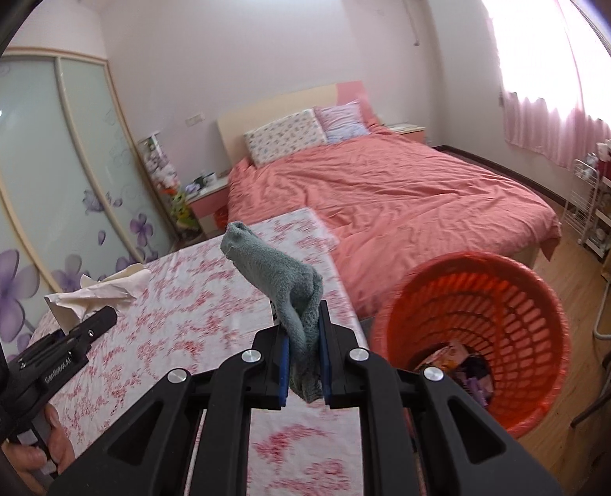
What depth would a depth sensor at the camera report for the salmon cover seen at (405, 197)? Round it.
~98 cm
Which of these is closer to the viewer: the grey sock seen at (285, 286) or the surface at (145, 185)?
The grey sock seen at (285, 286)
What's the camera depth reading for the surface at (98, 265)? Round it.
~110 cm
